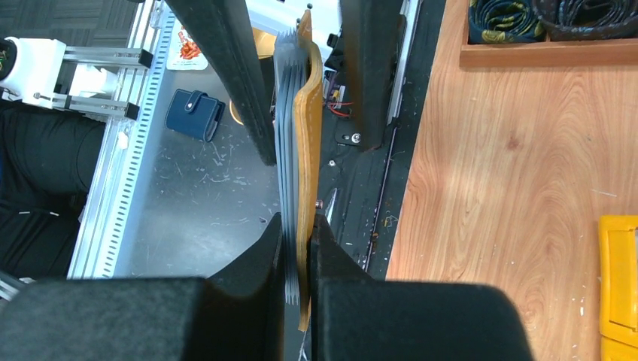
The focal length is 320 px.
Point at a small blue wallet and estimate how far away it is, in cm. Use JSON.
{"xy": [195, 110], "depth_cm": 55.7}
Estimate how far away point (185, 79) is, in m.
0.607
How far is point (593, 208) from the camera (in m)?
0.357
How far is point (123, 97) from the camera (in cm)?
66.9
